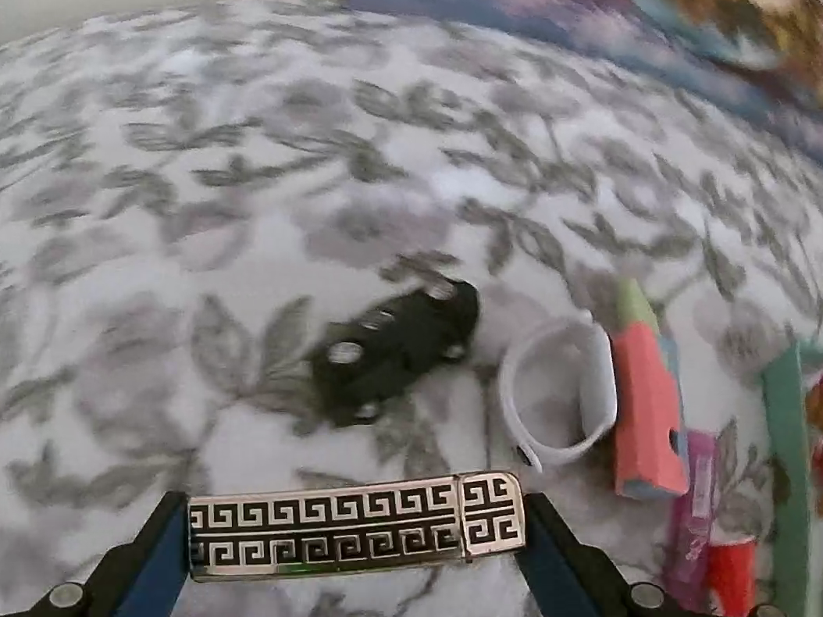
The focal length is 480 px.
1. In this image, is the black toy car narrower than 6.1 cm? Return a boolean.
True
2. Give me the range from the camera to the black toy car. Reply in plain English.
I'd say 16.5 cm.
